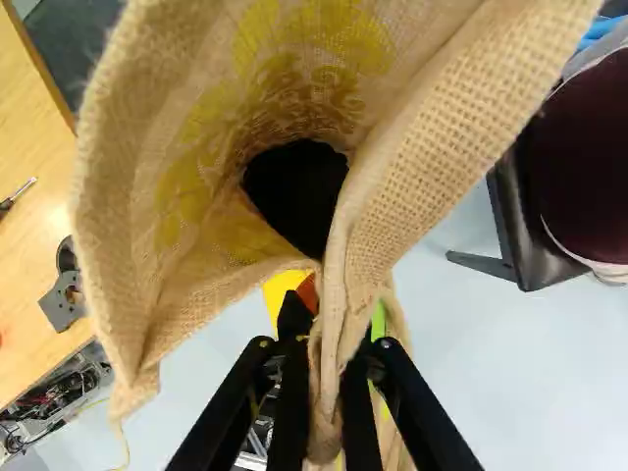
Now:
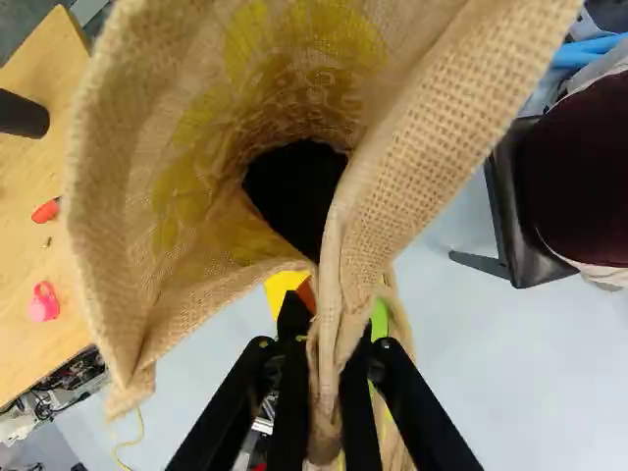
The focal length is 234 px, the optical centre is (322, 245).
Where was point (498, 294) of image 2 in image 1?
[501, 296]
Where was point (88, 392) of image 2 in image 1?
[63, 421]
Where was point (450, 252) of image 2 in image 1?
[448, 253]
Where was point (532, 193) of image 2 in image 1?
[539, 187]
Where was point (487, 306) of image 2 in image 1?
[488, 309]
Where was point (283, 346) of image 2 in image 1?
on the gripper
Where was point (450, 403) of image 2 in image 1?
[455, 413]
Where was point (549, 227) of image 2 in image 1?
[562, 223]
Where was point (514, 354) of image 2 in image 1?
[519, 358]
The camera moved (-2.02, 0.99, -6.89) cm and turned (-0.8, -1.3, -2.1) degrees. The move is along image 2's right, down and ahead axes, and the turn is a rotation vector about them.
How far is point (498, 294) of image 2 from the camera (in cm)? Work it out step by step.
Same point in image 1: (501, 296)
Lens distortion: small
Without the rotation = (501, 296) rotated by (0.8, 1.3, 2.1) degrees = (507, 300)
Disparity in x = 507 - 498 = 9 px, too small to triangulate
Depth by eye ≈ 105.6 cm
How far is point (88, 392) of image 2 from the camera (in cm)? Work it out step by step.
Same point in image 1: (63, 421)
Lens distortion: too large to triangulate
Depth by eye ≈ 102.2 cm
